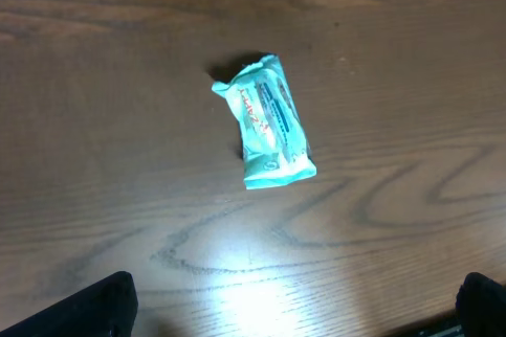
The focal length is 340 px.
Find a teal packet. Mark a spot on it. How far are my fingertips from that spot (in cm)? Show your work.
Where the fingertips would meet: pixel (291, 291), depth ~ 9.5 cm
Teal packet: pixel (279, 164), depth ~ 31.4 cm
Ahead = object depth - fingertip depth = 31.4 - 9.5 = 21.9 cm
Right of the fingertips ~ -1.4 cm
Down from the fingertips ~ -4.0 cm
Distance = sqrt(ahead**2 + right**2 + down**2) = sqrt(21.9**2 + (-1.4)**2 + (-4.0)**2) = 22.3 cm
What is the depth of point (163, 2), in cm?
31.0
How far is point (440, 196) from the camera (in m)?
0.412
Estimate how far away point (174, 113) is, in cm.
32.3
